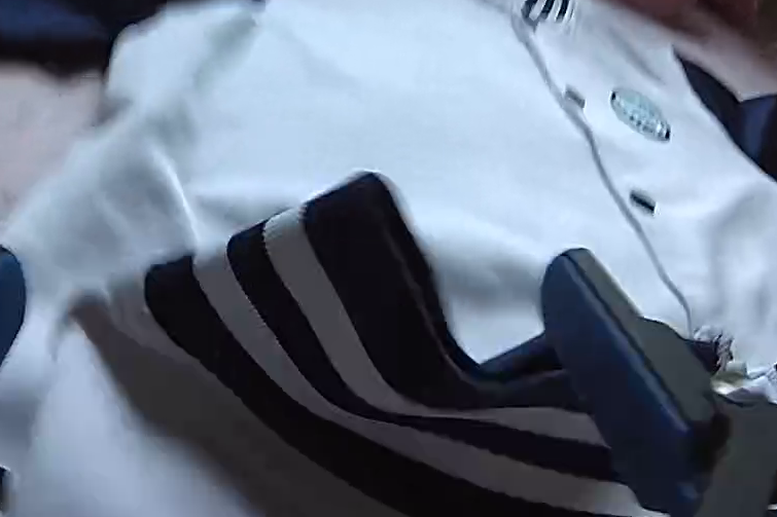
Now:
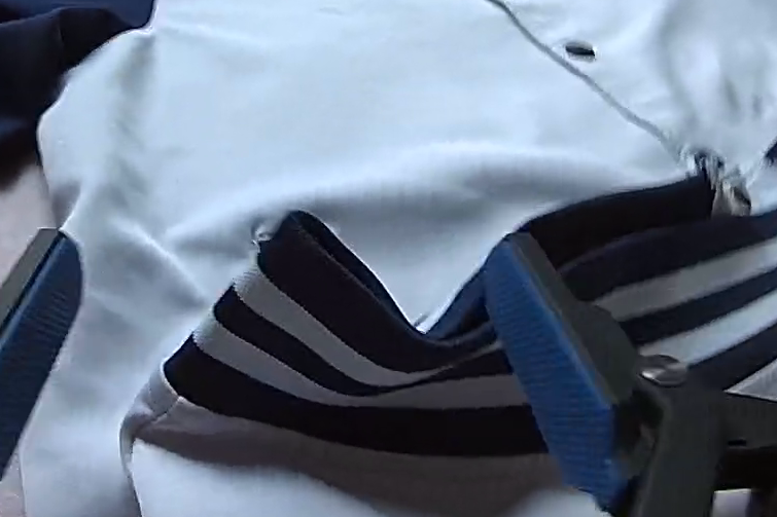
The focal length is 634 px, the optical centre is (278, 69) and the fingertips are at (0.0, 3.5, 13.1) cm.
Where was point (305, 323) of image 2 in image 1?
[322, 297]
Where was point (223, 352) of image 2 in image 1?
[214, 287]
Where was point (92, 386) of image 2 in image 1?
[57, 276]
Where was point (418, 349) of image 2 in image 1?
[440, 378]
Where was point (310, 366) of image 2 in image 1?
[300, 346]
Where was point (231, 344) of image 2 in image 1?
[225, 284]
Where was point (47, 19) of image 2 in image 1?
out of view
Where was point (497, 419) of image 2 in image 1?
[464, 496]
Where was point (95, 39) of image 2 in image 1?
out of view
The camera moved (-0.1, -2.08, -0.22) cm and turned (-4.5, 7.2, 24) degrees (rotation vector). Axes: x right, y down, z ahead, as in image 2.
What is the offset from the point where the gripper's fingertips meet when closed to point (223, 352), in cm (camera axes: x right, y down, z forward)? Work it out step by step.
In image 1: (214, 287)
Lens distortion: too large to triangulate
Depth by eye ≈ 15.0 cm
Right of the camera ≈ -1.4 cm
Down from the camera ≈ 7.2 cm
Offset = (right, down, depth) - fingertips = (-1.4, 7.2, 15.0) - (0.0, 3.5, 13.1) = (-1.4, 3.7, 1.9) cm
Between the fingers? no
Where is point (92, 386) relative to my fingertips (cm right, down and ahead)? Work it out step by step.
In image 1: (57, 276)
Lens distortion: too large to triangulate
Depth by eye ≈ 15.5 cm
Right of the camera ≈ -5.2 cm
Down from the camera ≈ 8.9 cm
Offset = (right, down, depth) - fingertips = (-5.2, 8.9, 15.5) - (0.0, 3.5, 13.1) = (-5.2, 5.4, 2.4) cm
Between the fingers? no
